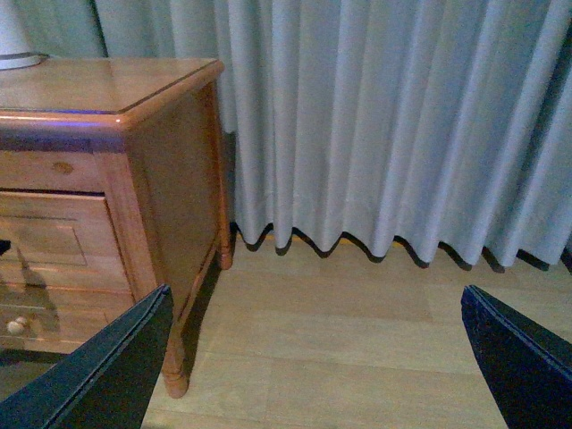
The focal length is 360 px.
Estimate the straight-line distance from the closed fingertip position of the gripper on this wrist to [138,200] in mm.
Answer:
364

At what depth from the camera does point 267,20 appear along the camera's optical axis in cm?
71.2

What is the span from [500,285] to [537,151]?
337 mm

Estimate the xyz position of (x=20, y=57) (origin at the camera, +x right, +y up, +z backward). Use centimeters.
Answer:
(-49.9, 30.3, -66.2)

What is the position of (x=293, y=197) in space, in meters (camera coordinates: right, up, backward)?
(0.019, 0.057, -0.939)

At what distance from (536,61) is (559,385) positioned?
0.807 meters

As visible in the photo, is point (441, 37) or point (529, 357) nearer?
point (529, 357)

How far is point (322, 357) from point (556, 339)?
27.02 inches

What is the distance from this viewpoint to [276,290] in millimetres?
879

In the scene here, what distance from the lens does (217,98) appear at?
2.362ft

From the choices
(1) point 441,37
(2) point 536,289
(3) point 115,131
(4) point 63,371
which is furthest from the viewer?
(2) point 536,289

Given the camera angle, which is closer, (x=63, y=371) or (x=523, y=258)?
(x=63, y=371)

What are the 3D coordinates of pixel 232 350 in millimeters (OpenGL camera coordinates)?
(-109, -270, -726)

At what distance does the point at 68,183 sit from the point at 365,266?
0.734 meters

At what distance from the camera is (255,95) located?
2.568 feet

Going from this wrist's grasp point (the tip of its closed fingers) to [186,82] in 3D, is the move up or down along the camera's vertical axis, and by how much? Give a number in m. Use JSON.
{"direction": "up", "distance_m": 0.221}

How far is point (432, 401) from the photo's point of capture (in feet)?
2.073

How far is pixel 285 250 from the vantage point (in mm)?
1011

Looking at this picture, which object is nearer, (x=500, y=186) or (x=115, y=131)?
(x=115, y=131)

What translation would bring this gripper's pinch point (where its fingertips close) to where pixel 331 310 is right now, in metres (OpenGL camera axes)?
(0.096, -0.190, -0.722)

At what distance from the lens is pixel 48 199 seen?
0.420 metres

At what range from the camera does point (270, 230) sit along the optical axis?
107.7 centimetres

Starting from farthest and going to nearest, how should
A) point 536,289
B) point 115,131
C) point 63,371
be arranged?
1. point 536,289
2. point 115,131
3. point 63,371

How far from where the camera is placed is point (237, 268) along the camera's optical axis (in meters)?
0.943

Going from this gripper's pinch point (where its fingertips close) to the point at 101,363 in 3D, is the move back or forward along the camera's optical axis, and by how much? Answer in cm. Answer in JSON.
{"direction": "back", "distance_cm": 3.0}

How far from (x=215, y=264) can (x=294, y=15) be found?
2.044 ft

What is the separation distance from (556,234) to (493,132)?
0.315 metres
